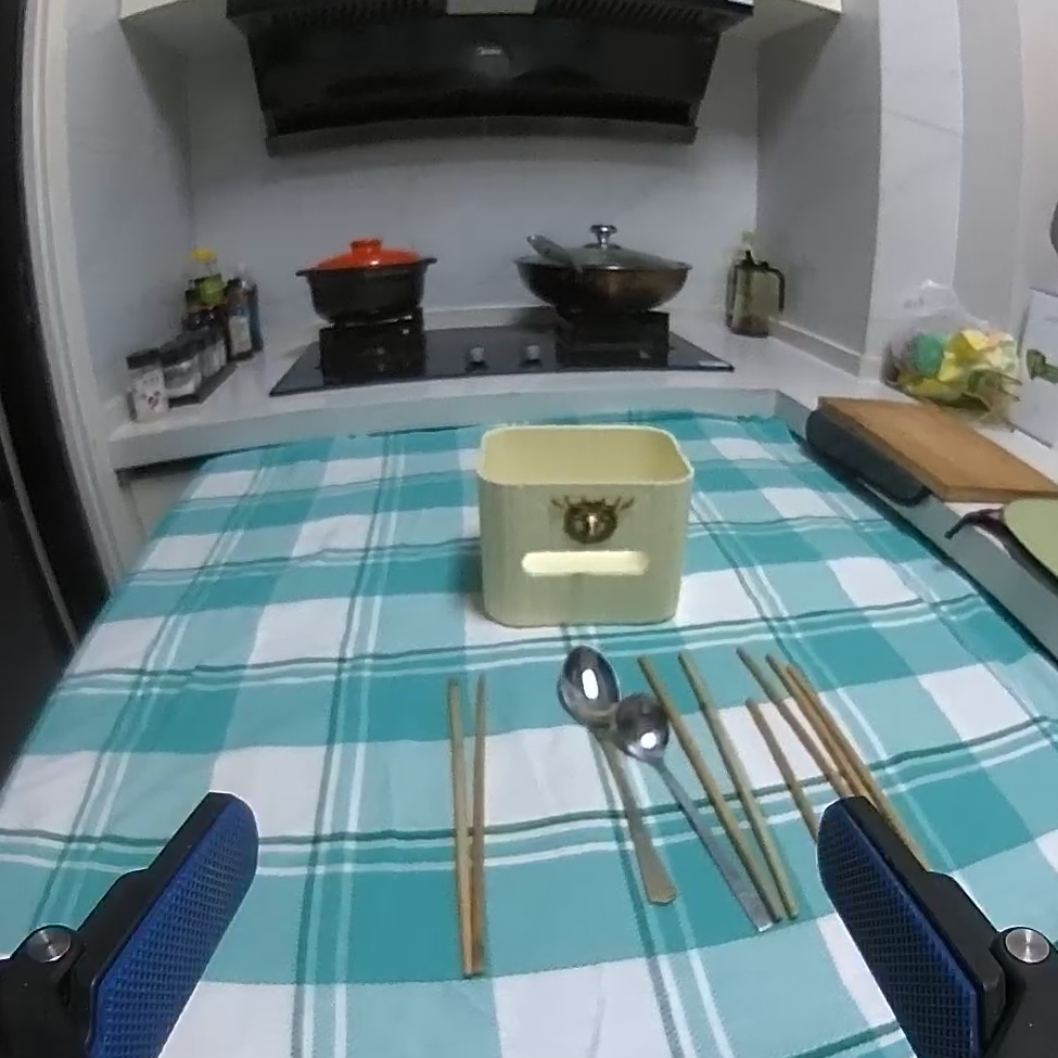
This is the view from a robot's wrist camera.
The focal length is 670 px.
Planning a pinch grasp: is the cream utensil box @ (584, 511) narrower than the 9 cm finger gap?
no

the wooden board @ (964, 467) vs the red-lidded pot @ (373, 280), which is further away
the red-lidded pot

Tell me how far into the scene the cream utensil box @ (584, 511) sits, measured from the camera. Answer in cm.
47.5 cm

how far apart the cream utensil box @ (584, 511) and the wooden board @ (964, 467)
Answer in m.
0.486 m

